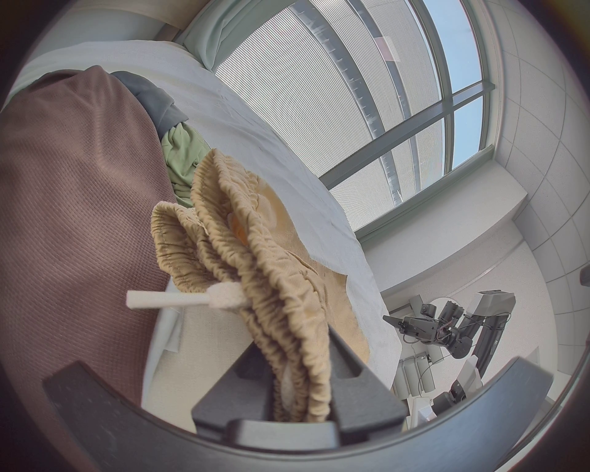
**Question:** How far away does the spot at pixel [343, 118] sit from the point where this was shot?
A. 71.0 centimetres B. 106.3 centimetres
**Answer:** B

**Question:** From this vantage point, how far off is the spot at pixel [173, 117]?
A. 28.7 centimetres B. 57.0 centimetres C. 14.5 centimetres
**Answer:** C

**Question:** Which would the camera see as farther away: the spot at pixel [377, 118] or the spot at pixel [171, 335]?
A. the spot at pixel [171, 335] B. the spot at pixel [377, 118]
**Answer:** B

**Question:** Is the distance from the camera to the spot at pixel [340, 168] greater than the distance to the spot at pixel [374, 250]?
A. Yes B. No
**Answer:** B

